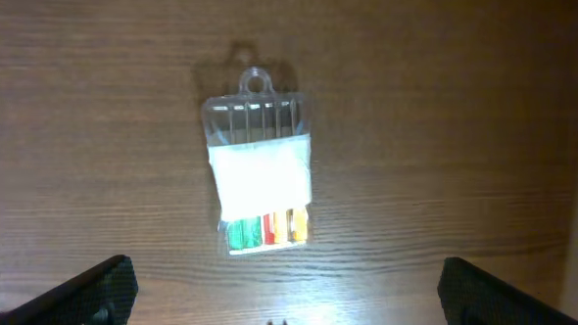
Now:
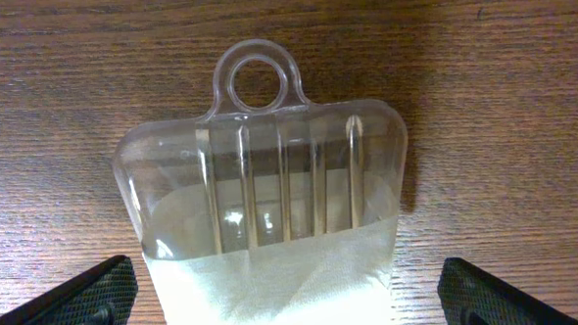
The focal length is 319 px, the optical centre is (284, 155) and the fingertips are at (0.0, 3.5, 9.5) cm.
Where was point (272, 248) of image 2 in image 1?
[261, 142]
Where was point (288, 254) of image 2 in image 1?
[268, 145]
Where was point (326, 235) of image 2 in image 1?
[281, 138]
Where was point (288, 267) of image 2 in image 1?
[268, 150]
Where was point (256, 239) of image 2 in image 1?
[255, 141]
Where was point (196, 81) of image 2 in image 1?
[225, 85]
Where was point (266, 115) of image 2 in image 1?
[261, 93]
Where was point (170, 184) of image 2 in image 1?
[224, 117]
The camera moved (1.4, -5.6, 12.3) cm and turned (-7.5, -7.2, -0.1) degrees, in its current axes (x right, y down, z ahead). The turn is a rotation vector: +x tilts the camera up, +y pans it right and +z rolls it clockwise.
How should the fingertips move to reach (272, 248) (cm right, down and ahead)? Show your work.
Match in image 1: (261, 142)
Lens distortion: small
Without the rotation = (261, 142) rotated by (7.5, 7.2, 0.1) degrees = (301, 100)
Parallax in y = 100 - 248 = -148 px
Pixels from centre = 100 - 155 = -55 px
Depth = (focal length * move down - pixels from centre * move ahead) / parallax = (319 * (-5.6) - (-55) * 12.3) / (-148) = (-1786.4 - (-676.5)) / (-148) = -1109.9 / (-148) = 7.5 cm
Right of the camera = (x - centre x) * depth / focal length = (272 - 284) * 7.5 / 319 = -0.3 cm
Down from the camera = (y - centre y) * depth / focal length = (248 - 155) * 7.5 / 319 = 2.2 cm
From the fingertips = (right, down, depth) - fingertips = (-0.3, 2.2, 7.5) - (0.0, 3.5, 9.5) = (-0.3, -1.3, -2.0) cm
Between the fingers? no
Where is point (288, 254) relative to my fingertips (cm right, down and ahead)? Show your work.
Match in image 1: (268, 145)
Lens distortion: small
Without the rotation = (268, 145) rotated by (7.5, 7.2, 0.1) degrees = (308, 103)
Parallax in y = 103 - 254 = -151 px
Pixels from centre = 103 - 155 = -52 px
Depth = (focal length * move down - pixels from centre * move ahead) / parallax = (319 * (-5.6) - (-52) * 12.3) / (-151) = (-1786.4 - (-639.6)) / (-151) = -1146.8 / (-151) = 7.6 cm
Right of the camera = (x - centre x) * depth / focal length = (288 - 284) * 7.6 / 319 = 0.1 cm
Down from the camera = (y - centre y) * depth / focal length = (254 - 155) * 7.6 / 319 = 2.4 cm
From the fingertips = (right, down, depth) - fingertips = (0.1, 2.4, 7.6) - (0.0, 3.5, 9.5) = (0.1, -1.1, -1.9) cm
Between the fingers? maybe
